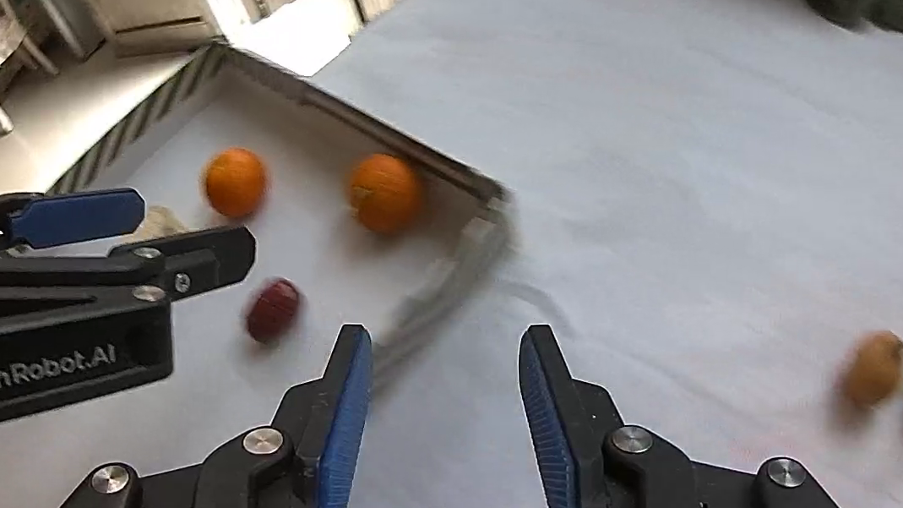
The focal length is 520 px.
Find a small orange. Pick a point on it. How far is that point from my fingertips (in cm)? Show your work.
Where the fingertips would meet: at (440, 352), depth ≈ 12.9 cm
Small orange: at (383, 187), depth ≈ 20.4 cm
Forward = object depth - fingertip depth = 20.4 - 12.9 = 7.5 cm
Right of the fingertips ≈ -2.2 cm
Down from the fingertips ≈ -4.5 cm
Straight-line distance = √(forward² + right² + down²) = √(7.5² + (-2.2)² + (-4.5)²) = 9.0 cm
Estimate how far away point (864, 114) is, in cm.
21.2
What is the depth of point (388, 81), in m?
0.29
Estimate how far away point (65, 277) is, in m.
0.09
